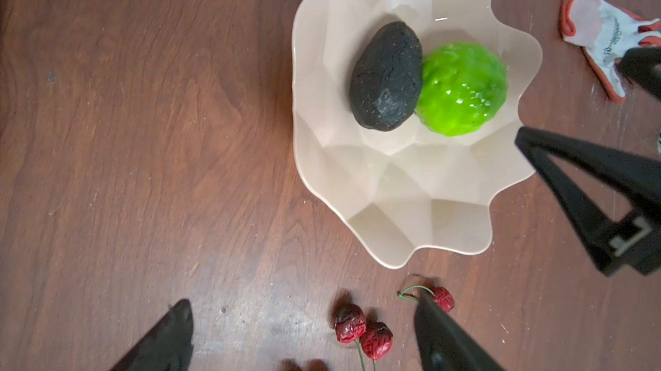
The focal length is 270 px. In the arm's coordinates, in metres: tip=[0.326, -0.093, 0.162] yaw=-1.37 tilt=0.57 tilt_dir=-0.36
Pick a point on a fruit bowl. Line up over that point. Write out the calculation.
Fruit bowl: at (410, 185)
Where the gripper would land: (246, 218)
Offset right in the picture ~ 0.153 m
Offset up in the picture ~ 0.024 m
Picture right, in the arm's axes = (cos(yaw), sin(yaw)) = (cos(-1.37), sin(-1.37)) = (0.199, -0.980)
Picture up, in the arm's axes = (-sin(yaw), cos(yaw)) = (0.980, 0.199)
Move = offset right * picture right + offset up * picture up = 0.153 * (0.199, -0.980) + 0.024 * (0.980, 0.199) = (0.054, -0.145) m
Target = tip + move = (0.326, -0.093) + (0.054, -0.145) = (0.380, -0.238) m
Length of the move = sqrt(0.054**2 + (-0.145)**2) = 0.155 m
Already lined up (within 0.02 m)? 0.155 >= 0.02, so no
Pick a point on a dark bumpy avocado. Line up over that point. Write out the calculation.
Dark bumpy avocado: at (386, 86)
Where the gripper would land: (246, 218)
Offset right in the picture ~ 0.099 m
Offset up in the picture ~ 0.101 m
Picture right, in the arm's axes = (cos(yaw), sin(yaw)) = (cos(-1.37), sin(-1.37)) = (0.199, -0.980)
Picture up, in the arm's axes = (-sin(yaw), cos(yaw)) = (0.980, 0.199)
Move = offset right * picture right + offset up * picture up = 0.099 * (0.199, -0.980) + 0.101 * (0.980, 0.199) = (0.119, -0.077) m
Target = tip + move = (0.326, -0.093) + (0.119, -0.077) = (0.445, -0.170) m
Length of the move = sqrt(0.119**2 + (-0.077)**2) = 0.142 m
Already lined up (within 0.02 m)? 0.142 >= 0.02, so no
